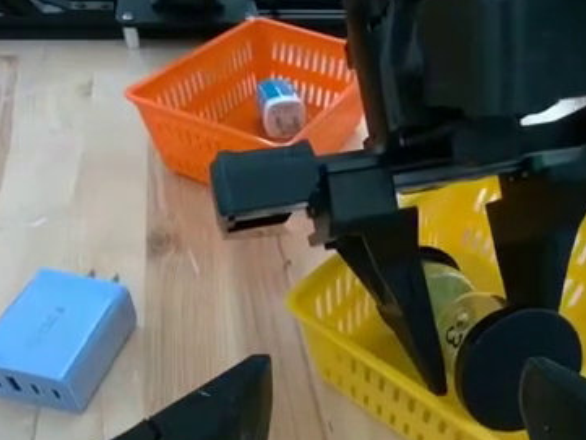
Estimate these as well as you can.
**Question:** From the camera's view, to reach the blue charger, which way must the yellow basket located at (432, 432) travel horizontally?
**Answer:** Left

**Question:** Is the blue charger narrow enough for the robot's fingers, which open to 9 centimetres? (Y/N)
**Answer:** Y

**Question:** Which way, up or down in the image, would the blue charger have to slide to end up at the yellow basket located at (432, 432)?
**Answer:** Down

